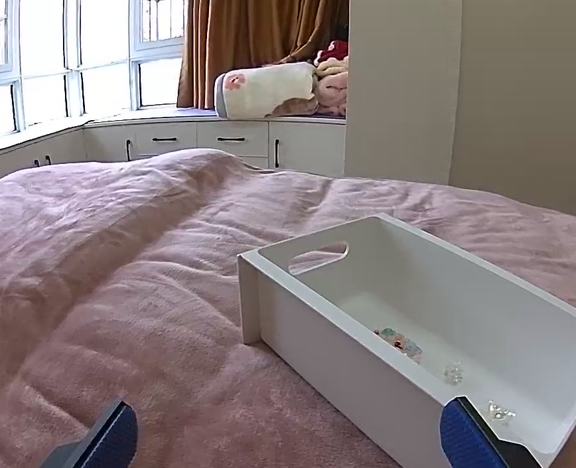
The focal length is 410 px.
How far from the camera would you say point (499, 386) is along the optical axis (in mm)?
329

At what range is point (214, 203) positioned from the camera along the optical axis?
723mm

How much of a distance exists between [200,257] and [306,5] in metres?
1.853

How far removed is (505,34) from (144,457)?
154.1cm

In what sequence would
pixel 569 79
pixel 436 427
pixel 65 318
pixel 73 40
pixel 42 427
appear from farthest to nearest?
1. pixel 73 40
2. pixel 569 79
3. pixel 65 318
4. pixel 42 427
5. pixel 436 427

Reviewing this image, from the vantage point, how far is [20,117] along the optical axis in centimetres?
215.7

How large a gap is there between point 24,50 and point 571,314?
298.4 centimetres

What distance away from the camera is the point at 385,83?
1.307 m

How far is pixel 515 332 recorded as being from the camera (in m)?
0.319

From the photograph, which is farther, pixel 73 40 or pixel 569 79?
pixel 73 40

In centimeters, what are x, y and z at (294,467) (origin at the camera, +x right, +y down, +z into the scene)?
(0.5, 16.4, 25.4)

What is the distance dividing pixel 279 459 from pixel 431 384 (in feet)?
0.415

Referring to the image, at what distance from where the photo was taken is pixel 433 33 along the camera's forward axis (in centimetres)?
119.5

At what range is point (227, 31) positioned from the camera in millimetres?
2074

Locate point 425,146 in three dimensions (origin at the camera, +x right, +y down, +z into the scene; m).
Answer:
(0.475, -0.315, 1.348)

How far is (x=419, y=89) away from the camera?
1.282 metres

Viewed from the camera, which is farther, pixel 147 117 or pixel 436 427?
pixel 147 117

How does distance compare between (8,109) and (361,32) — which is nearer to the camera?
(361,32)

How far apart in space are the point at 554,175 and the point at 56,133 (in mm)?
2258

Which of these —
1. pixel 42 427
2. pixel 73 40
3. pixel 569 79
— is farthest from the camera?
pixel 73 40

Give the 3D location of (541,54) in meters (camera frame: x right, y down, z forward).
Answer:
(0.897, -0.685, 1.162)

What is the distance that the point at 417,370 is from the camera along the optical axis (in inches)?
8.68

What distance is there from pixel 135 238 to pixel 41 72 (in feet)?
8.393
